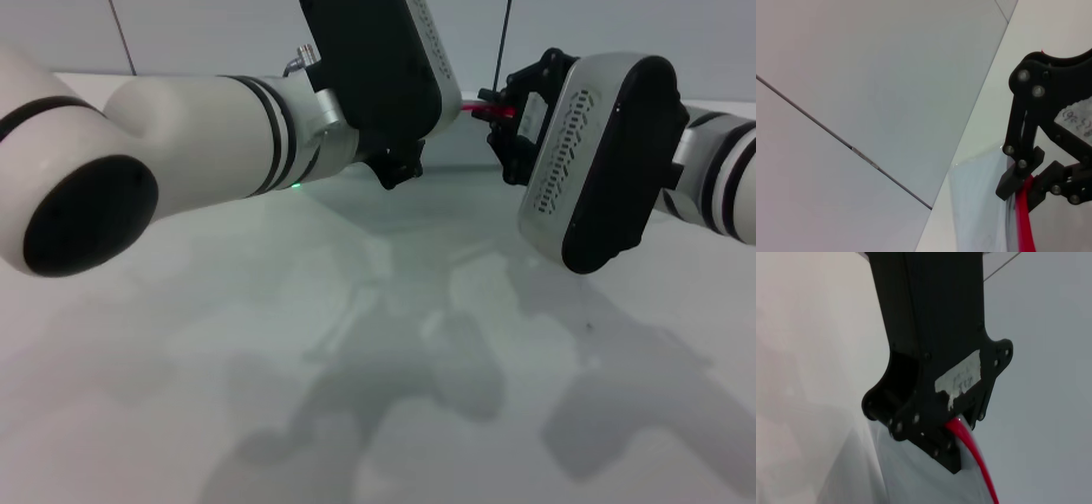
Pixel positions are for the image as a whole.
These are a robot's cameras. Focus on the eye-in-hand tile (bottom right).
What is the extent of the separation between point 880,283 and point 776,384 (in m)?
0.250

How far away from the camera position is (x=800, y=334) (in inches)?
14.80

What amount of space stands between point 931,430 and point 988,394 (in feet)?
0.151

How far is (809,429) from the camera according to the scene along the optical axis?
14.00 inches

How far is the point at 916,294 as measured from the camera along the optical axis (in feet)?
0.446

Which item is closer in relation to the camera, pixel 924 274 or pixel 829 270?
pixel 924 274

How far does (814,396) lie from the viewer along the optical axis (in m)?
0.366

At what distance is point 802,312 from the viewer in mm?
384

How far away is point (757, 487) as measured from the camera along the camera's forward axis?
0.319m

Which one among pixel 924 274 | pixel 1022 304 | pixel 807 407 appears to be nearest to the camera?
pixel 924 274

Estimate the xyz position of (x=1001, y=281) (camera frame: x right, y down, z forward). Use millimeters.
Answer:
(117, -154, 506)

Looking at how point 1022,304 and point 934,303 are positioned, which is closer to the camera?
point 934,303

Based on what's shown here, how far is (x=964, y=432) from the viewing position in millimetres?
196

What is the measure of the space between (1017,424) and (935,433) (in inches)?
9.89

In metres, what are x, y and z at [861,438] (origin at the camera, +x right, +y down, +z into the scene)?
(-0.080, 0.073, 0.387)

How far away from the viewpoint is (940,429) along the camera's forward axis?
19.3 cm

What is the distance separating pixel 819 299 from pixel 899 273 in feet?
0.982

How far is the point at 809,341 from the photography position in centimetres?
38.0

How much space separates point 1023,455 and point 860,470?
0.658ft

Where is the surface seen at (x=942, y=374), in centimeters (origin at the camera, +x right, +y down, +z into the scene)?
(0.8, -0.2, 16.6)

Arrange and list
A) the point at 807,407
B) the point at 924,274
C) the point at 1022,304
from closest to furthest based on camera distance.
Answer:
the point at 924,274 → the point at 807,407 → the point at 1022,304

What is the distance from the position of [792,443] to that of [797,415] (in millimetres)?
30

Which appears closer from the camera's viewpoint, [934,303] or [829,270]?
[934,303]
